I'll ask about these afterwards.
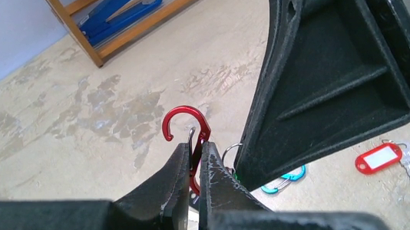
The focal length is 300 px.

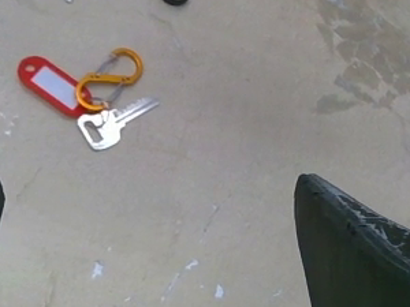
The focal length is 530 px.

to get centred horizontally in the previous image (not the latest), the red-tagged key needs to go left.
